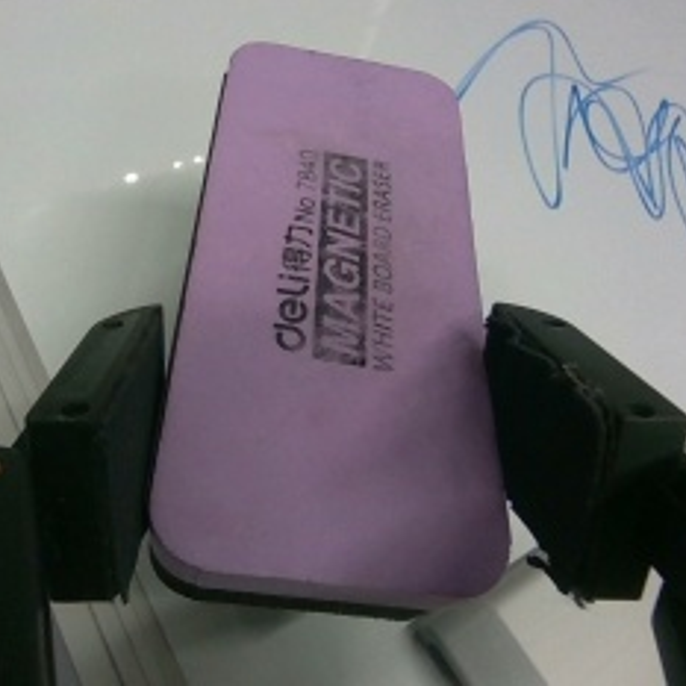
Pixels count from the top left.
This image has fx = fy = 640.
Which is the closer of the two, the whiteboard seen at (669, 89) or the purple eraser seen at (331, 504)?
The purple eraser
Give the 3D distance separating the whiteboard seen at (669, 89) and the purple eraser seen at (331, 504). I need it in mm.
266 millimetres
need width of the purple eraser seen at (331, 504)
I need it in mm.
46 millimetres
